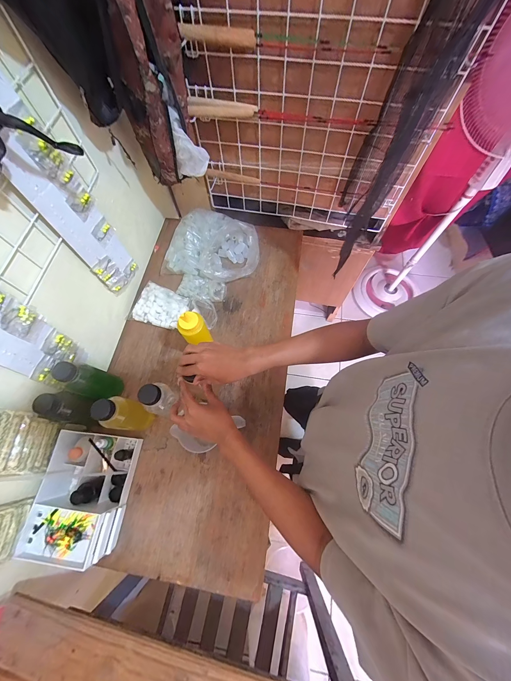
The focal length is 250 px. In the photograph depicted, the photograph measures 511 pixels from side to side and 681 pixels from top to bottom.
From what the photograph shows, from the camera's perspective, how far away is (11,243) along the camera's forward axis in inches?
16.18

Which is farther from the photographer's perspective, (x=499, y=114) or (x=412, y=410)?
(x=499, y=114)

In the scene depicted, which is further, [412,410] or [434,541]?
[412,410]

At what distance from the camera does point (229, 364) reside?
1.417 ft

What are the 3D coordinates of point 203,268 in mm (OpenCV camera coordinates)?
(-156, -215, 750)

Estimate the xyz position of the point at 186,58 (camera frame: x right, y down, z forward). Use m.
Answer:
(-0.149, -0.609, 0.546)

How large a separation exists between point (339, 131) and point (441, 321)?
1.962ft

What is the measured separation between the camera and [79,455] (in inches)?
19.69

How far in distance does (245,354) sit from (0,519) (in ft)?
1.609

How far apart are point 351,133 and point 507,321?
627 mm

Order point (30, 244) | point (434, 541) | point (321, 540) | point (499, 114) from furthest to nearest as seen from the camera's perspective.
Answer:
point (499, 114) > point (30, 244) > point (321, 540) > point (434, 541)

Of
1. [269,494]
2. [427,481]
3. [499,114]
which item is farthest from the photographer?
[499,114]

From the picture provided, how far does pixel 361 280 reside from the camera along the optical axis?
1.493m

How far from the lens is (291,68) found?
0.531 meters

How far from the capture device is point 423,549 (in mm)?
183

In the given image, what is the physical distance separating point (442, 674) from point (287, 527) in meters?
0.226

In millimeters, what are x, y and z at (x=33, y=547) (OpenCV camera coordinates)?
(-424, 397, 472)

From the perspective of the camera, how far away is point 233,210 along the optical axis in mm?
892

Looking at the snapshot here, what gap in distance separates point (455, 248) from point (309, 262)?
1.032m

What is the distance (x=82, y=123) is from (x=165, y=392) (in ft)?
1.884

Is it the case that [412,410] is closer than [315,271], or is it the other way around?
[412,410]

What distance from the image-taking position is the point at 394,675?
183 millimetres

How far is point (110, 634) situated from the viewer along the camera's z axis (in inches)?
16.65
